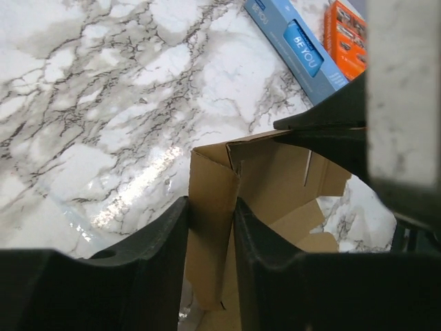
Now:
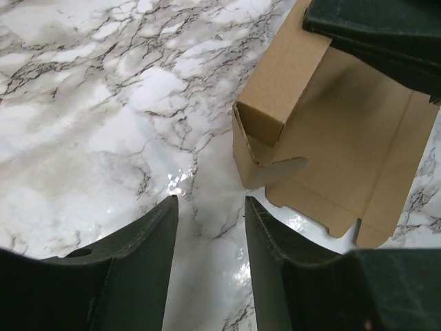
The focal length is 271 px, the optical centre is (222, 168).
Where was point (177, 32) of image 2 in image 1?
[97, 101]
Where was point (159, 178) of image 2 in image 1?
hidden
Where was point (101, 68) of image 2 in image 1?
[8, 156]
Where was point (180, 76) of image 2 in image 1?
[108, 150]
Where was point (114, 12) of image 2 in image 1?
[16, 84]
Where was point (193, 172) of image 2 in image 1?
hidden
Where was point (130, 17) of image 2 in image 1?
[38, 89]
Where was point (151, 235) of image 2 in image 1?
on the gripper
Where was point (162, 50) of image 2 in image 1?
[83, 123]
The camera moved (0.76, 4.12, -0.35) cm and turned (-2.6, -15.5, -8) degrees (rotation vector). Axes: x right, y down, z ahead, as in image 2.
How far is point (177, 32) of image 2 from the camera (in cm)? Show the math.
Same point in image 1: (97, 101)
Lens distortion: small
Without the rotation = (97, 101) rotated by (2.6, 15.5, 8) degrees = (187, 83)
Parallax in y = 83 - 32 = 51 px
Pixels from centre = 83 - 168 = -85 px
Depth = (focal length * move down - pixels from centre * move ahead) / parallax = (271 * 4.12 - (-85) * (-0.35)) / 51 = (1116.52 - 29.75) / 51 = 1086.77 / 51 = 21.3 cm
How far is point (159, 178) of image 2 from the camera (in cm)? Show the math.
Same point in image 1: hidden, so can't triangulate
Depth by eye ≈ 17.8 cm
